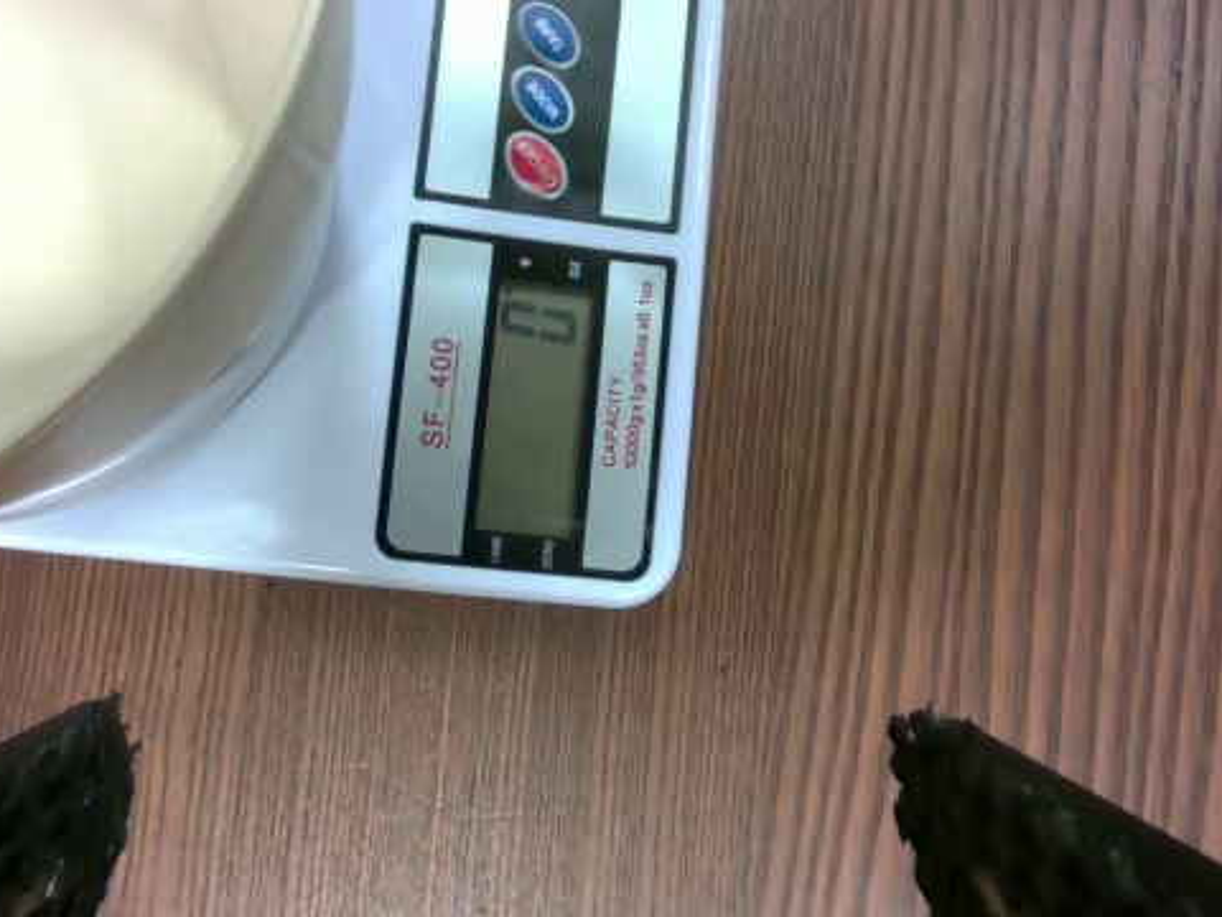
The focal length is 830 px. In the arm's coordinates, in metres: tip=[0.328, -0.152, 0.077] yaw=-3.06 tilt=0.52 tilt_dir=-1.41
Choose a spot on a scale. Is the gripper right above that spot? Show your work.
Scale: pixel (449, 454)
Going straight down, the gripper lands at: (548, 641)
Gap right in the picture ≈ -0.019 m
Gap up in the picture ≈ 0.040 m
Picture right, in the arm's axes = (cos(yaw), sin(yaw)) = (cos(-3.06), sin(-3.06)) = (-0.997, -0.082)
Picture up, in the arm's axes = (-sin(yaw), cos(yaw)) = (0.082, -0.997)
Move = gap right * picture right + gap up * picture up = -0.019 * (-0.997, -0.082) + 0.040 * (0.082, -0.997) = (0.022, -0.038) m
New position = tip + move = (0.328, -0.152) + (0.022, -0.038) = (0.350, -0.190) m
Distance to move = sqrt(0.022^2 + (-0.038)^2) = 0.044 m
Lined up (within 0.02 m)? 0.044 >= 0.02, so no
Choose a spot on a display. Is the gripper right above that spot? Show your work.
Display: pixel (540, 340)
Going straight down, the gripper lands at: (548, 641)
Gap right in the picture ≈ -0.001 m
Gap up in the picture ≈ 0.063 m
Picture right, in the arm's axes = (cos(yaw), sin(yaw)) = (cos(-3.06), sin(-3.06)) = (-0.997, -0.082)
Picture up, in the arm's axes = (-sin(yaw), cos(yaw)) = (0.082, -0.997)
Move = gap right * picture right + gap up * picture up = -0.001 * (-0.997, -0.082) + 0.063 * (0.082, -0.997) = (0.006, -0.063) m
New position = tip + move = (0.328, -0.152) + (0.006, -0.063) = (0.334, -0.215) m
Distance to move = sqrt(0.006^2 + (-0.063)^2) = 0.063 m
Lined up (within 0.02 m)? 0.063 >= 0.02, so no
